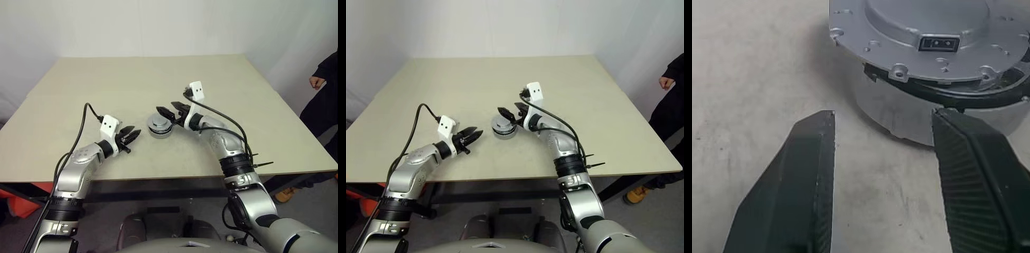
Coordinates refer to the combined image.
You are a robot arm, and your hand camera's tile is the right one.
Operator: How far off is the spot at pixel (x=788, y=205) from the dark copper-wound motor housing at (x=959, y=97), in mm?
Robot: 96 millimeters
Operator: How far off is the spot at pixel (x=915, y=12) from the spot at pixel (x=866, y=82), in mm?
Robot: 36 millimeters
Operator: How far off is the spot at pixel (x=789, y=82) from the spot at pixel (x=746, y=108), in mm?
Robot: 25 millimeters
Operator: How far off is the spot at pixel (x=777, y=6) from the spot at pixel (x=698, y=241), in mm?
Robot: 142 millimeters
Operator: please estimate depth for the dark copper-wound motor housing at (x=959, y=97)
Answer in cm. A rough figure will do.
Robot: 15 centimeters
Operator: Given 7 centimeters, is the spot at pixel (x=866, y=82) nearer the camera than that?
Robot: no
